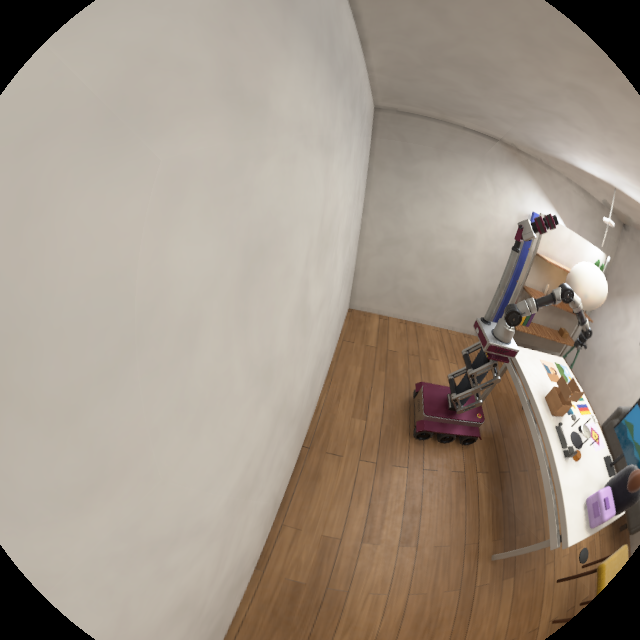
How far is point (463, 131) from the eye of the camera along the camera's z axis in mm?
1658

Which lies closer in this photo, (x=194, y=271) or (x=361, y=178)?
(x=194, y=271)

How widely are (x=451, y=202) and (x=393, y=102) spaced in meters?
1.286

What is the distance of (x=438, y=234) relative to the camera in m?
2.424

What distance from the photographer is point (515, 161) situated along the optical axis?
1603mm

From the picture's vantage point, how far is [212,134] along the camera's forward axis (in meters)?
0.205

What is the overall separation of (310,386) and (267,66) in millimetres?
1435

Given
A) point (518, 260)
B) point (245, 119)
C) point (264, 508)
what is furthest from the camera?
point (518, 260)

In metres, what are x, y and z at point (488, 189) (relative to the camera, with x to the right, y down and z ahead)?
(1.939, -1.502, 1.929)

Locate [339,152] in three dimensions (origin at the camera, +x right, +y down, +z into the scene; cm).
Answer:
(8.4, -72.5, 83.9)

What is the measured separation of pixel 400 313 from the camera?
312.9 cm

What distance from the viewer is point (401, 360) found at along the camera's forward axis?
2.478 metres

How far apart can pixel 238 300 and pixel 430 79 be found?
6.472 ft

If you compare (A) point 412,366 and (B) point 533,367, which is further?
(A) point 412,366

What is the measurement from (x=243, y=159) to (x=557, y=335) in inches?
146.15

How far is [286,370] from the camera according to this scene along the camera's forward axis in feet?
2.591

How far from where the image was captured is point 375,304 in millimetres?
3160

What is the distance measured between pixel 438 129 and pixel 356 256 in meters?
1.898

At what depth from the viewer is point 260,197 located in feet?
1.216

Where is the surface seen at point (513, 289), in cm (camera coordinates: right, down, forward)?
(253.1, -39.9, 233.7)

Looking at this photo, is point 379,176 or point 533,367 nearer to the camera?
point 533,367

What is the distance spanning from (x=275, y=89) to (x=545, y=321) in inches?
141.97

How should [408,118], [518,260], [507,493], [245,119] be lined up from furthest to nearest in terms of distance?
[518,260]
[408,118]
[507,493]
[245,119]
